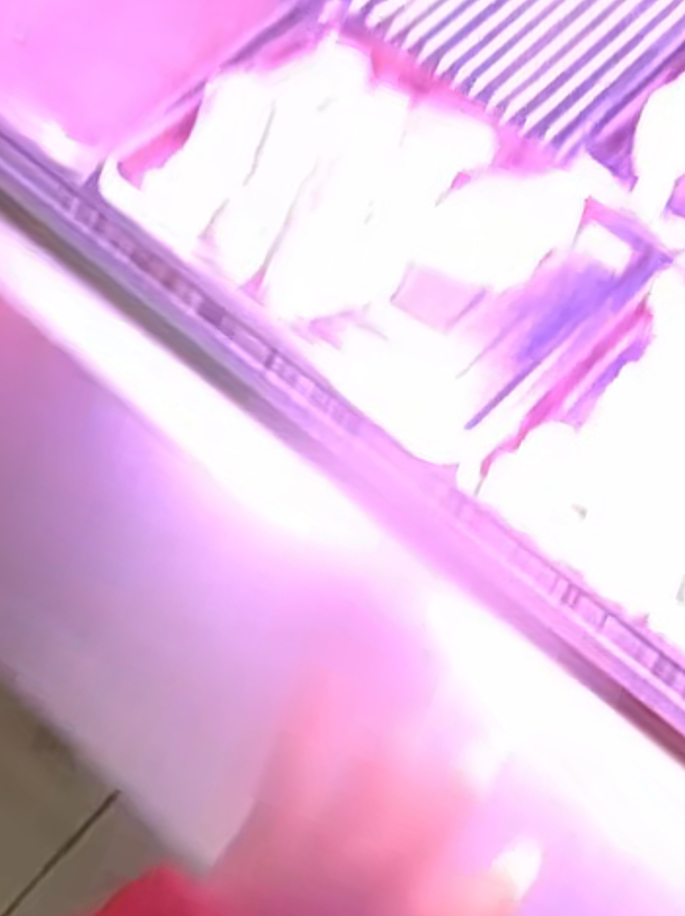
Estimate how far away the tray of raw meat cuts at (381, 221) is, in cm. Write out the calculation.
Edges: (211, 80), (580, 391)
True span ≈ 39.2 cm
Apparent span = √((580 - 211)² + (391 - 80)²) = 483 px
Focal length ≈ 1330 px
Depth = focal length × true span / apparent span = 1330 × 39.2 / 483 = 107.9 cm
